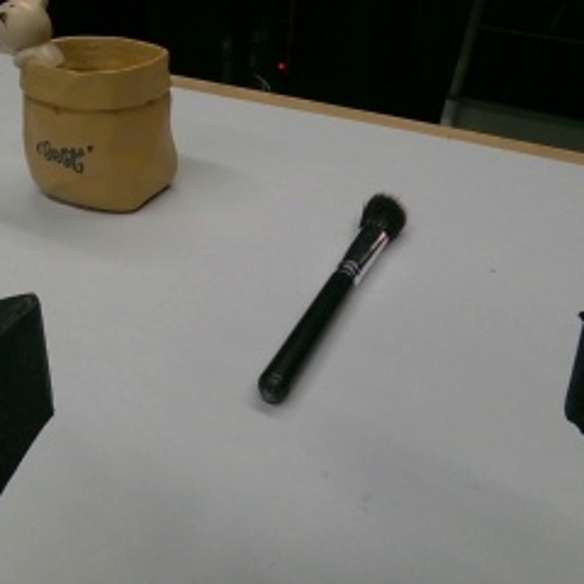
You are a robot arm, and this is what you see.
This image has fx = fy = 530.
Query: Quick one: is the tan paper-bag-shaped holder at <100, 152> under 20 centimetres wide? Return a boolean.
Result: true
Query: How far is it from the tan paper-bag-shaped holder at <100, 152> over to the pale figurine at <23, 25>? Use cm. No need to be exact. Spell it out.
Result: seven centimetres
